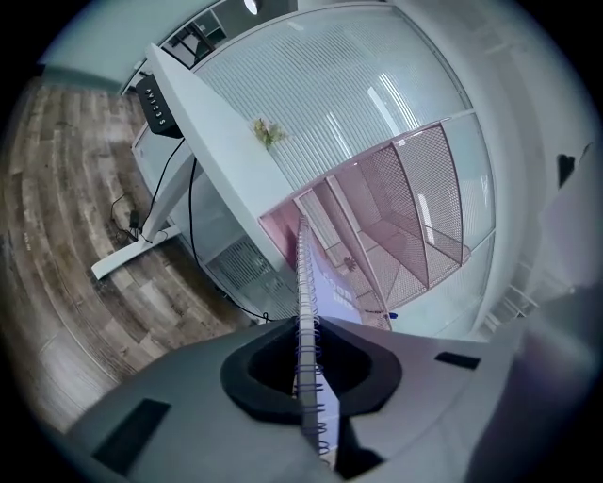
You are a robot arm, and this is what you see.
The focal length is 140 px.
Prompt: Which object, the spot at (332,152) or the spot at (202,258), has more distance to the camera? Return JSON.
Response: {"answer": "spot at (202,258)"}

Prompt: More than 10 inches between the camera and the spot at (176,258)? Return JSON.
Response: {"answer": true}

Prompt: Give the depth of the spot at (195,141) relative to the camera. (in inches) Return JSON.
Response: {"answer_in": 4.2}

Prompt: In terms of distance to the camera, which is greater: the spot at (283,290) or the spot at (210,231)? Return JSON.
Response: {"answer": "spot at (283,290)"}

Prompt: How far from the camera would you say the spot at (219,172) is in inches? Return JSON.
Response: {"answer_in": 4.7}

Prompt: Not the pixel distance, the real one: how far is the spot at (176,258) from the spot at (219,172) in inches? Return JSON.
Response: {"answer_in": 35.4}

